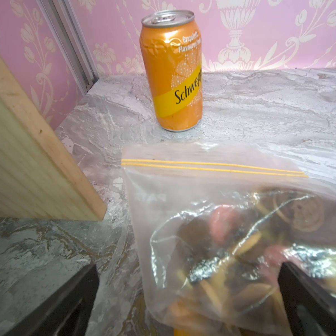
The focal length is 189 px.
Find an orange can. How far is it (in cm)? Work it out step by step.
Location: (173, 72)
Opposite edges: (145, 72), (201, 70)
Size in pixels = √((201 - 145)² + (72 - 70)²) = 56 px
Real size ≈ 6.0 cm
Depth = focal length · real size / size in pixels = 189 · 6.0 / 56 = 20.2 cm
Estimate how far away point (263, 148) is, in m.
0.225
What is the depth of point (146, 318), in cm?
13.0
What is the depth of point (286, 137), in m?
0.235
